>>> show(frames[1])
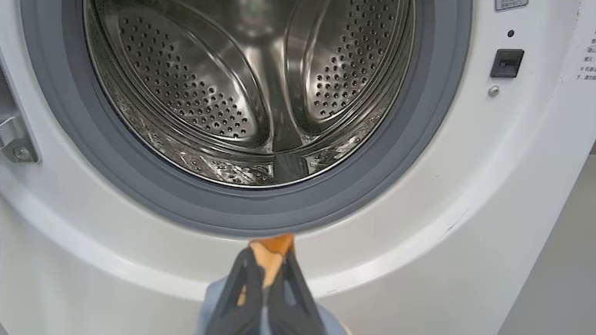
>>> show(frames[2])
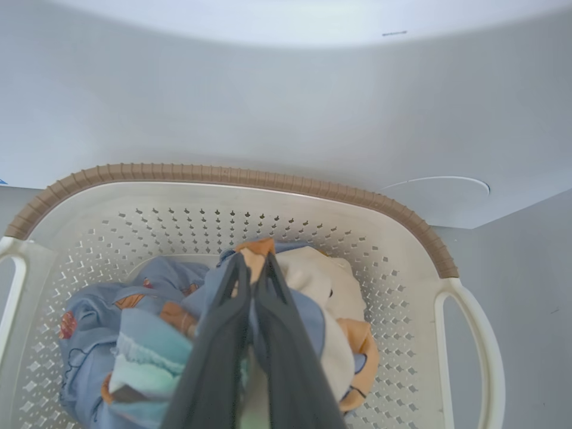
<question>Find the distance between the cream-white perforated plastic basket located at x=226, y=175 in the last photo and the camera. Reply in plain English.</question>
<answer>Its depth is about 200 mm.</answer>
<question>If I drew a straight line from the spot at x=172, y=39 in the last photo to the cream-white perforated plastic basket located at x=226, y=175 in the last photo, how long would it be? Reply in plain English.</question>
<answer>The distance is about 94 mm.</answer>
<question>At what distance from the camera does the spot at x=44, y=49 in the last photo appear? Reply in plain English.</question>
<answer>Depth: 119 mm.</answer>
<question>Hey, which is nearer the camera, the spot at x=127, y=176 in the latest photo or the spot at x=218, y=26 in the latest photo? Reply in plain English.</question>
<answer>Looks like the spot at x=218, y=26 in the latest photo.</answer>
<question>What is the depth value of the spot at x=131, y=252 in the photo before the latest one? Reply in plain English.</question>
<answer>Roughly 358 mm.</answer>
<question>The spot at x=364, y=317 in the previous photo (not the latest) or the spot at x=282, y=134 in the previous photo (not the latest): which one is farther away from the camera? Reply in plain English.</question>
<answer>It would be the spot at x=282, y=134 in the previous photo (not the latest).</answer>
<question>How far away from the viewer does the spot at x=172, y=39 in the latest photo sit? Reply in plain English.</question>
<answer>Roughly 120 mm from the viewpoint.</answer>
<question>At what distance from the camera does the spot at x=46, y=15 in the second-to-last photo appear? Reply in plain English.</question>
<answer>247 mm from the camera.</answer>
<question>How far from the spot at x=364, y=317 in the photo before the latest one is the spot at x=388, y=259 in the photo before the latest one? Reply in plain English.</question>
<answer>82 mm</answer>
